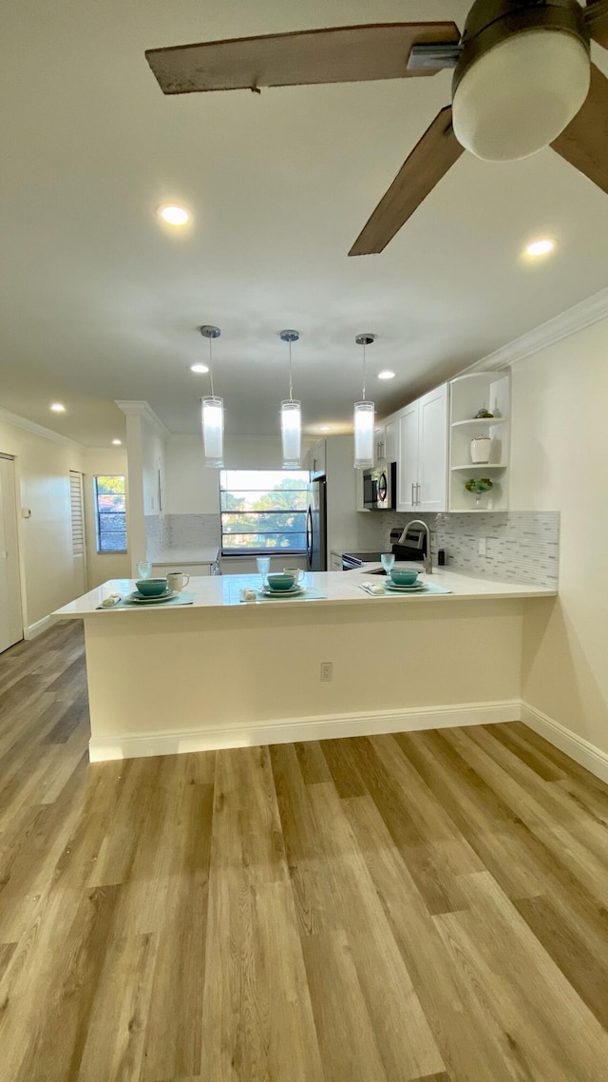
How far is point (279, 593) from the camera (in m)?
2.367
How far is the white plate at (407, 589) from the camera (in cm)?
246.3
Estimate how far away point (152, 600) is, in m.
2.283
